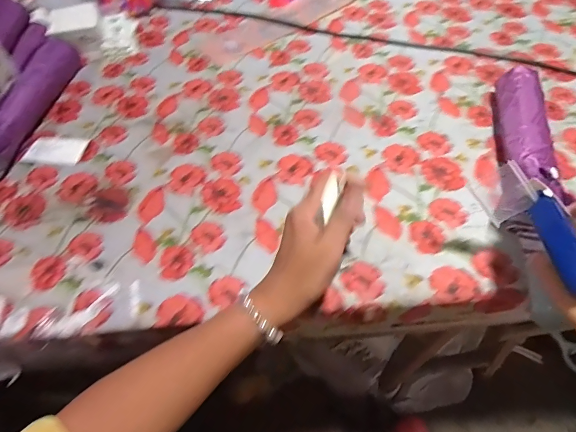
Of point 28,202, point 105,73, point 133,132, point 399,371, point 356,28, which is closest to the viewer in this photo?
point 28,202

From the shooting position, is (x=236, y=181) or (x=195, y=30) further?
(x=195, y=30)

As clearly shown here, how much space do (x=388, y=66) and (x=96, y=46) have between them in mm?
456

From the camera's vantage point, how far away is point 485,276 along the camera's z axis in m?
0.363

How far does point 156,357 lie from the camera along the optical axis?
31.1 cm

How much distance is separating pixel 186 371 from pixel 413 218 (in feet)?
0.894

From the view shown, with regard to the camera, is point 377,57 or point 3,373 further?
point 377,57

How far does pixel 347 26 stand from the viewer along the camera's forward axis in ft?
2.026

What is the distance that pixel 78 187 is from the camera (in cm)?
43.6

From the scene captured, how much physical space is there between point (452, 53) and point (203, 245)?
47.8 centimetres

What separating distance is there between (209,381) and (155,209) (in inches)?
7.94

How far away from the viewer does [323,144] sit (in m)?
0.471

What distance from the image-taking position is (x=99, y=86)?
0.532 m

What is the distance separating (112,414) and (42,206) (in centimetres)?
26.0

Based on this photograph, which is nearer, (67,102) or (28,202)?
(28,202)

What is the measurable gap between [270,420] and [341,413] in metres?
0.184

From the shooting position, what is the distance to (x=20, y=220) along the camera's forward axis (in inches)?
16.03

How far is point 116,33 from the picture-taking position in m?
0.589

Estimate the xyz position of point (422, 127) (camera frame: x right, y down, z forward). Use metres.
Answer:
(0.179, -0.118, 0.483)

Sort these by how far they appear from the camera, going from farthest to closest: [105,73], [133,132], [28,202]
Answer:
[105,73] > [133,132] > [28,202]

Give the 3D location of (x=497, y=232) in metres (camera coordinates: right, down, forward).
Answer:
(0.221, 0.017, 0.388)

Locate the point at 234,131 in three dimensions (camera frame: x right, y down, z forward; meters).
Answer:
(-0.072, -0.113, 0.488)

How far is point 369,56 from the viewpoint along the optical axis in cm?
56.9
